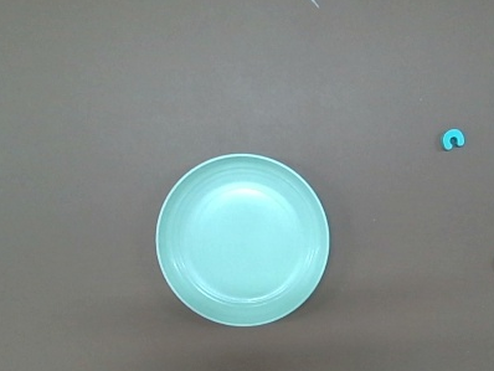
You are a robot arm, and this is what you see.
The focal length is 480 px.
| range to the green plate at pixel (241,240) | 22 inches |
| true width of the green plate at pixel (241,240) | 8 inches |
